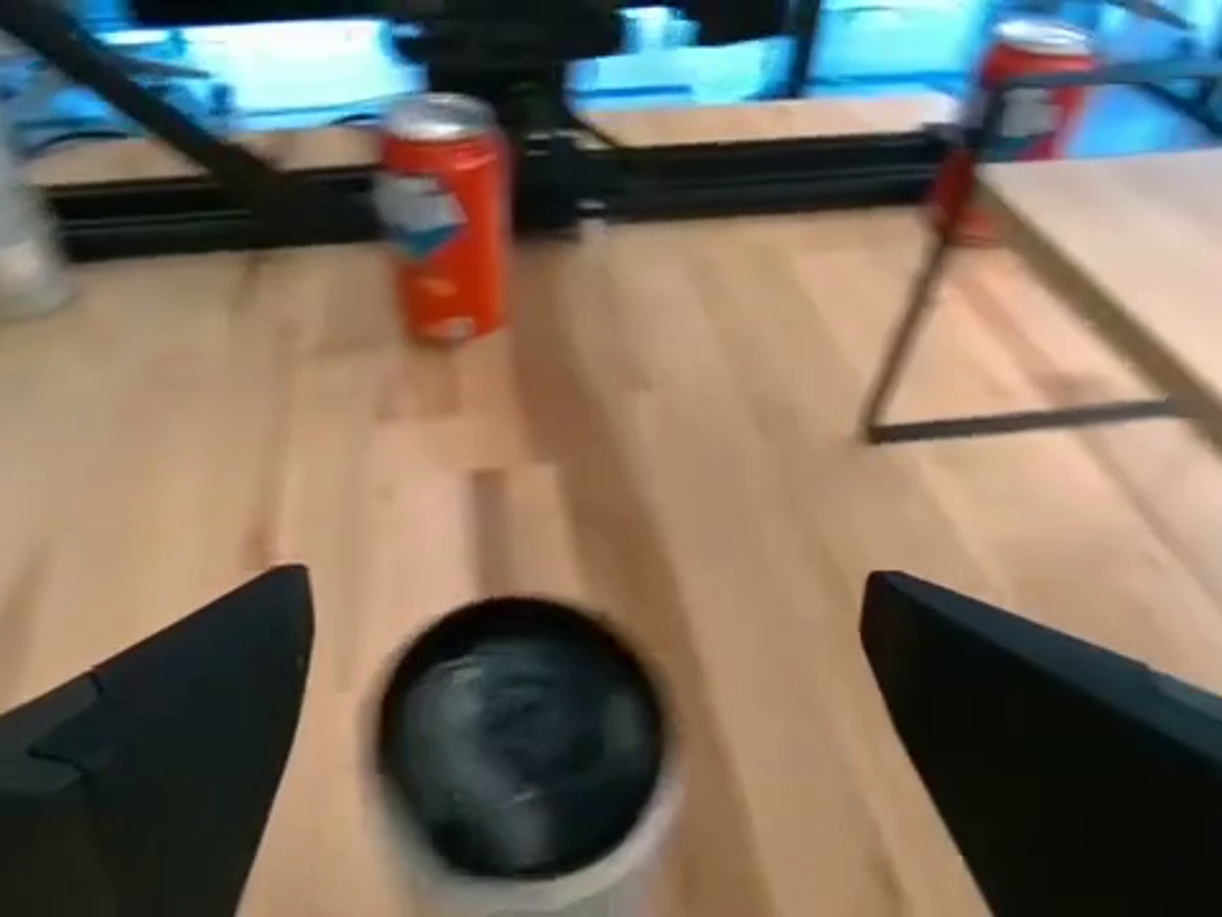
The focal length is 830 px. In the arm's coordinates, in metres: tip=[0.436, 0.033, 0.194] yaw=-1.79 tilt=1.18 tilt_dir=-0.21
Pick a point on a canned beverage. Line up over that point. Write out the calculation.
Canned beverage: at (444, 156)
Spot straight below the gripper: (598, 759)
Error right in the picture ≈ -0.054 m
Error up in the picture ≈ 0.319 m
Picture right, in the arm's axes = (cos(yaw), sin(yaw)) = (cos(-1.79), sin(-1.79)) = (-0.217, -0.976)
Picture up, in the arm's axes = (-sin(yaw), cos(yaw)) = (0.976, -0.217)
Move = error right × picture right + error up × picture up = -0.054 × (-0.217, -0.976) + 0.319 × (0.976, -0.217) = (0.323, -0.017) m
Target = tip + move = (0.436, 0.033) + (0.323, -0.017) = (0.759, 0.016) m
Length of the move = √(0.323² + (-0.017)²) = 0.323 m
Lined up before the move (within 0.02 m)? 0.323 ≥ 0.02, so no
